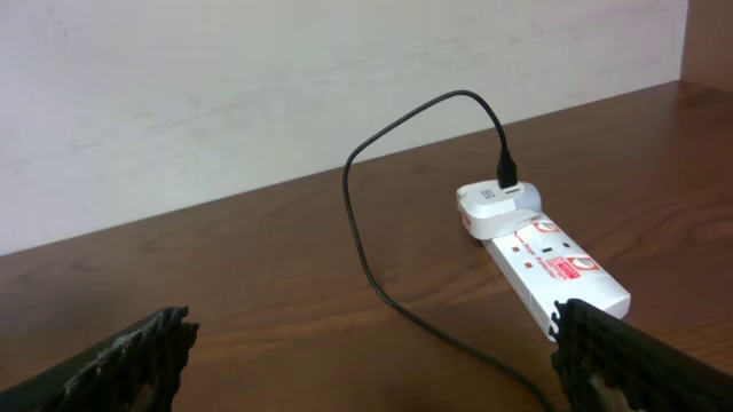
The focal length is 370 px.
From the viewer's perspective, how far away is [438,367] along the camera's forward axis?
0.270m

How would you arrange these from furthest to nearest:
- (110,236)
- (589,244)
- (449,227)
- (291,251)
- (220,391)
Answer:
(110,236), (291,251), (449,227), (589,244), (220,391)

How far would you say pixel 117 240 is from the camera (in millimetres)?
590

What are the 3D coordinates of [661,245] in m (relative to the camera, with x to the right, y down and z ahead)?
(0.260, 0.036, 0.320)

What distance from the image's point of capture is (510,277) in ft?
1.038

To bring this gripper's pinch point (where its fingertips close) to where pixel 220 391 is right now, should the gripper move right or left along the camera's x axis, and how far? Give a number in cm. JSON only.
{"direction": "left", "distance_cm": 11.5}

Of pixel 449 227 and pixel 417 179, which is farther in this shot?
pixel 417 179

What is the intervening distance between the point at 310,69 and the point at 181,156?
0.815 ft

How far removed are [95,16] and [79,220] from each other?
1.087 ft

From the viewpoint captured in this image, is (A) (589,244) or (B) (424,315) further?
(A) (589,244)

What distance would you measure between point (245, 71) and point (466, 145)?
35.0 centimetres

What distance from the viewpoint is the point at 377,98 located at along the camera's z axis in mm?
581

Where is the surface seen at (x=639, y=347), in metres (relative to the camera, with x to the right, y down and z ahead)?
(0.051, 0.026, 0.068)

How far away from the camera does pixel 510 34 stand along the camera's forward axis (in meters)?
0.558

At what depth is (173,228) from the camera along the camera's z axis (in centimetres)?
57.8

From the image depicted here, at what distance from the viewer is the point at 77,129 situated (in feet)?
1.818

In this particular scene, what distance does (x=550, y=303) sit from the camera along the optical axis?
0.267 metres

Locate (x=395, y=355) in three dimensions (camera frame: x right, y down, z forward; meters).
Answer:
(0.025, 0.117, 0.287)

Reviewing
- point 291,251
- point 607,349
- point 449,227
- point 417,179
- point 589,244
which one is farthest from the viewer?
point 417,179

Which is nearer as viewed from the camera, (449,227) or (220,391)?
(220,391)

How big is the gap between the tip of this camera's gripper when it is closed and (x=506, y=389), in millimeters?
198

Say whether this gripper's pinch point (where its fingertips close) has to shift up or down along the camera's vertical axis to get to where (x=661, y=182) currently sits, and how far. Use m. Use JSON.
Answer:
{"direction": "up", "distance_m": 0.058}

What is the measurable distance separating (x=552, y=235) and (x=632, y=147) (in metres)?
0.244

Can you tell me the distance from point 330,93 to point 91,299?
42.5 cm

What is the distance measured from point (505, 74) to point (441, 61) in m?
0.109

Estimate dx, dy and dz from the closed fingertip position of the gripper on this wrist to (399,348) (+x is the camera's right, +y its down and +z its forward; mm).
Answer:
(29, 79, 198)

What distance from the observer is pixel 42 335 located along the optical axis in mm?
422
